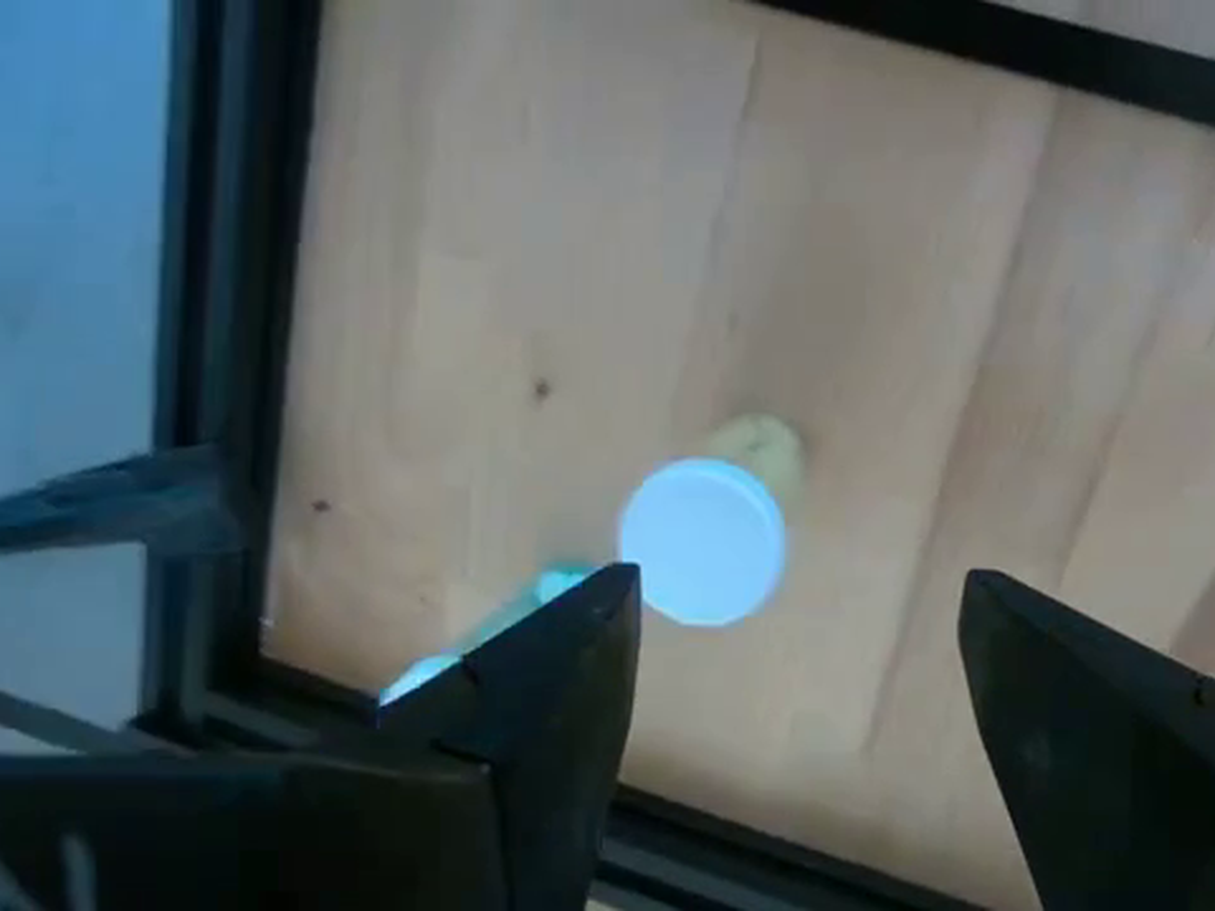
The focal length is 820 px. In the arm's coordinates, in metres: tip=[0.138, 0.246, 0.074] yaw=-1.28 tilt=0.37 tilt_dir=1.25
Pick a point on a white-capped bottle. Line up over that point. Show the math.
White-capped bottle: at (704, 537)
Going straight down, the gripper lands at: (882, 505)
Offset right in the picture ≈ -0.018 m
Offset up in the picture ≈ 0.006 m (measured in the arm's xy plane; from this camera angle, the point appears below the landing spot)
Picture right, in the arm's axes = (cos(yaw), sin(yaw)) = (cos(-1.28), sin(-1.28)) = (0.287, -0.958)
Picture up, in the arm's axes = (-sin(yaw), cos(yaw)) = (0.958, 0.287)
Move = offset right · picture right + offset up · picture up = -0.018 · (0.287, -0.958) + 0.006 · (0.958, 0.287) = (0.001, 0.019) m
Goal = tip + move = (0.138, 0.246) + (0.001, 0.019) = (0.139, 0.265) m
Distance to move = √(0.001² + 0.019²) = 0.019 m
Lined up before moving (within 0.02 m)? 0.019 < 0.02, so yes
